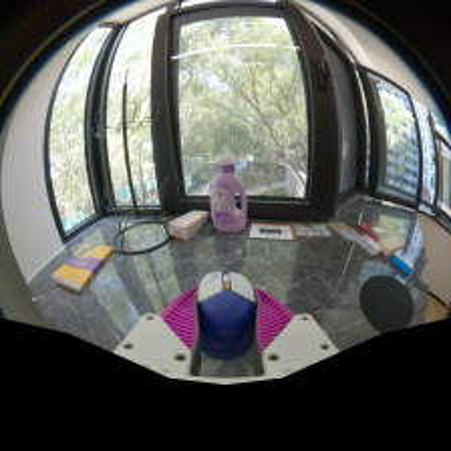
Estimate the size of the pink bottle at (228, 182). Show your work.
True size ≈ 26.6 cm
Opposite edges: (228, 154), (228, 230)
Size in pixels = 230 - 154 = 76 px
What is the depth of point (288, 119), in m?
0.558
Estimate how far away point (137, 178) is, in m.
0.765
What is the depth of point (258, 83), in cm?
50.7
